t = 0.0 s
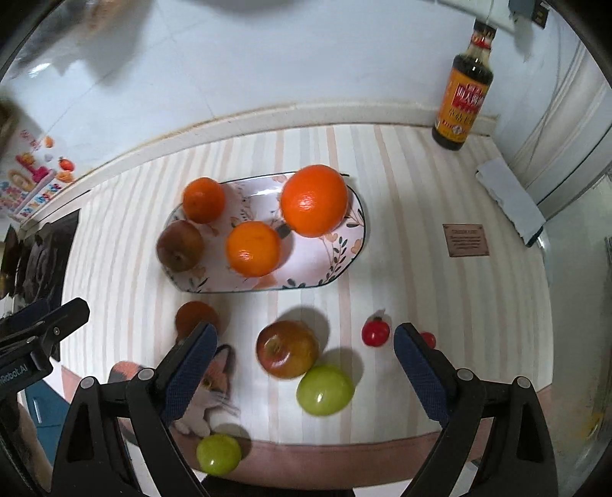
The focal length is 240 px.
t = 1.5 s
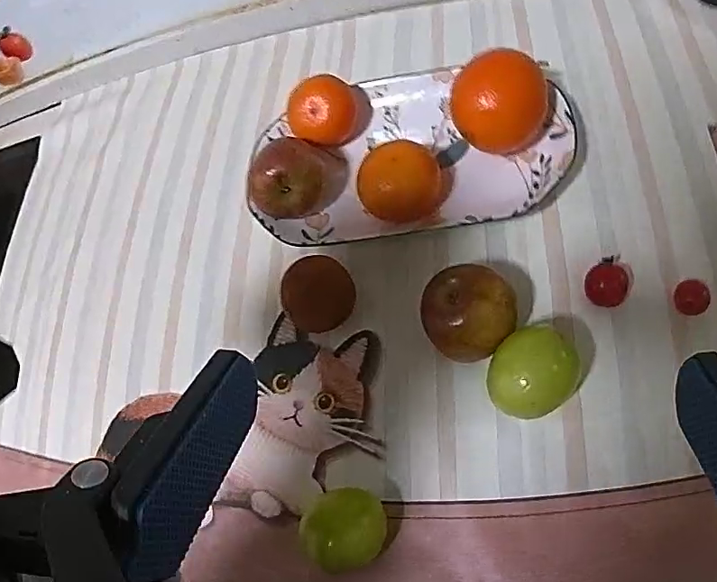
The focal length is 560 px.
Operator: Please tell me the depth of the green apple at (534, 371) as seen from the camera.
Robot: 317 millimeters
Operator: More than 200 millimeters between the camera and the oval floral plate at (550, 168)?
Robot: yep
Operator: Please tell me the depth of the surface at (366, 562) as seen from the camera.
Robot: 327 millimeters
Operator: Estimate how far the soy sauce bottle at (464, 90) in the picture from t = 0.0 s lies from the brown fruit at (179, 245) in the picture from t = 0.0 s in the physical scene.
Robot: 430 millimeters
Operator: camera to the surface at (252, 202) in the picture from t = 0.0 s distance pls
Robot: 315 millimeters
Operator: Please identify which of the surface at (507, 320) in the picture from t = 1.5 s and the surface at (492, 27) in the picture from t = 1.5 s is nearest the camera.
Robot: the surface at (507, 320) in the picture from t = 1.5 s
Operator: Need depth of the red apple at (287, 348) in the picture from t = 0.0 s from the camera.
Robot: 207 millimeters
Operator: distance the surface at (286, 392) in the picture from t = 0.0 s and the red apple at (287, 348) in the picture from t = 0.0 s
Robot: 80 millimeters
